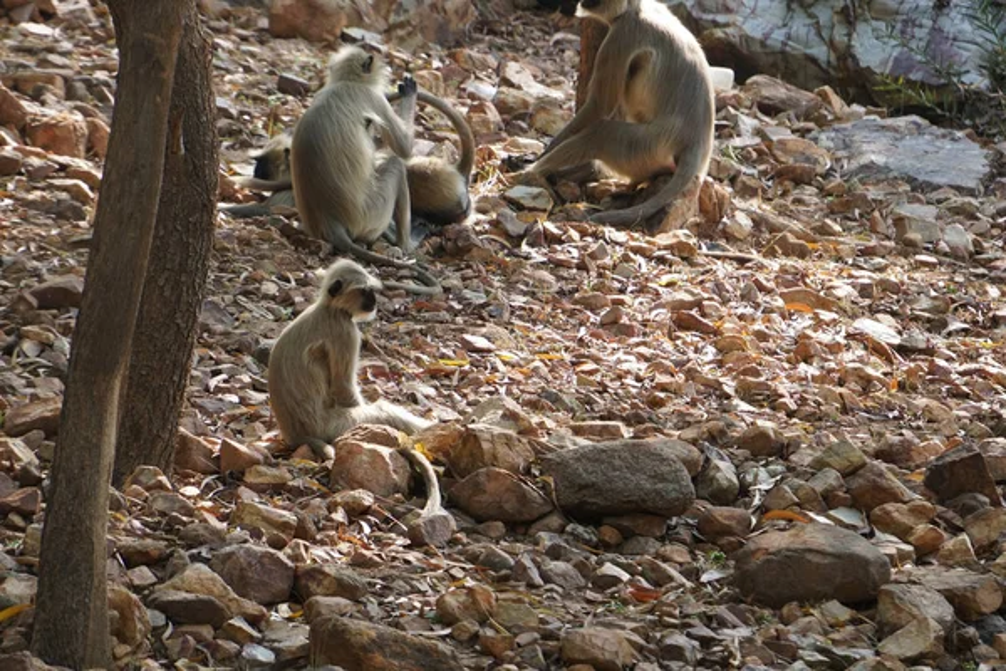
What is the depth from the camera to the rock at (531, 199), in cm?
1740.6
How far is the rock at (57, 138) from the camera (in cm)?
1560.2
